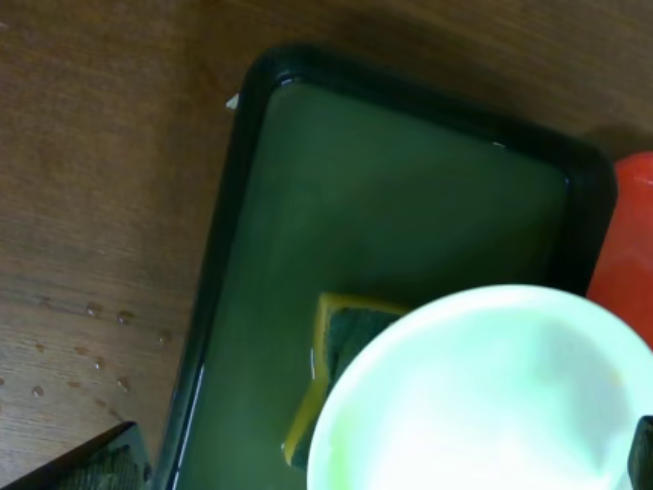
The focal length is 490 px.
Q: Straight-line distance, gripper fingertips to the dark green tray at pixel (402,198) in inches? Digits only.
A: 7.3
